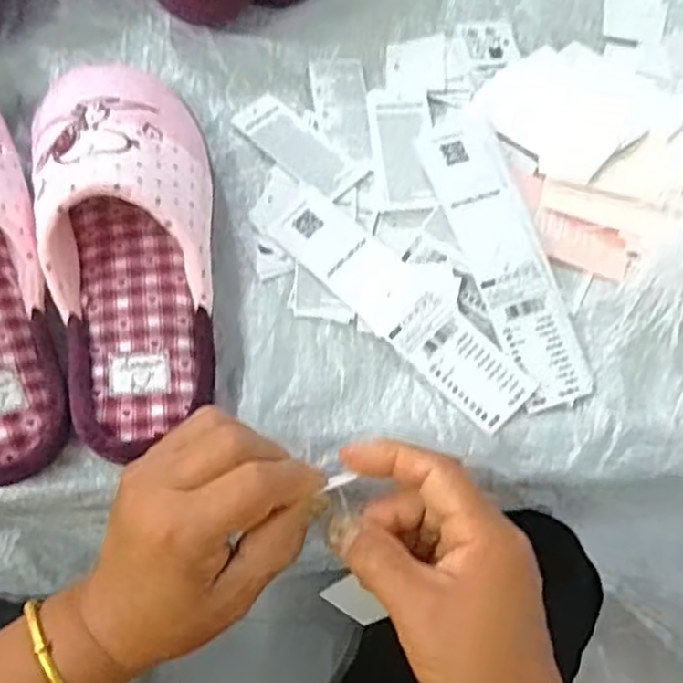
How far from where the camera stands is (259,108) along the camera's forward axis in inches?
19.41

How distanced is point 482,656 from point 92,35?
47.3 centimetres

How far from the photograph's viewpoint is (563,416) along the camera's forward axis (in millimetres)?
433

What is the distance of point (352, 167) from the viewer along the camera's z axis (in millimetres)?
478

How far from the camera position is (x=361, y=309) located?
0.436 meters

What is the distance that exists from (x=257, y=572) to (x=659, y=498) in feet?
1.676

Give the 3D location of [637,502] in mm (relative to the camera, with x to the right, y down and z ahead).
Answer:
(284, 161, 705)

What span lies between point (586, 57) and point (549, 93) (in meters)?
0.051

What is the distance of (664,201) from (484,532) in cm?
29.1

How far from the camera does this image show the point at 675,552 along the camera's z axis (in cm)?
71.2

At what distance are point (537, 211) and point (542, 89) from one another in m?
0.098

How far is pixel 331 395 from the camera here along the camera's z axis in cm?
41.8

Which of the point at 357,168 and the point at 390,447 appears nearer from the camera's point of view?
the point at 390,447

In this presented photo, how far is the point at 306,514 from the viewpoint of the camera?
0.985ft

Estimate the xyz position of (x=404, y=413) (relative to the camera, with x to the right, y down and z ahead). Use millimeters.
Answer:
(35, 45, 422)

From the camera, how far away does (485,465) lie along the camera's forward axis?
0.414m

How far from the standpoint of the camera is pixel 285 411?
1.338ft

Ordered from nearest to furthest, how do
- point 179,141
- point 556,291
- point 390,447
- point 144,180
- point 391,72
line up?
1. point 390,447
2. point 144,180
3. point 179,141
4. point 556,291
5. point 391,72

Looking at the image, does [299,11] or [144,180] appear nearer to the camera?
[144,180]

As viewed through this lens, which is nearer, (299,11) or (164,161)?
(164,161)

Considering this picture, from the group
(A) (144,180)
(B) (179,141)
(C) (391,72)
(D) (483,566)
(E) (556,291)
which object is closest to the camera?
(D) (483,566)

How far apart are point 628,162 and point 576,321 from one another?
0.116 metres

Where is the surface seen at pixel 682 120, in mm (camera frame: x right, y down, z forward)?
(224, -145, 520)
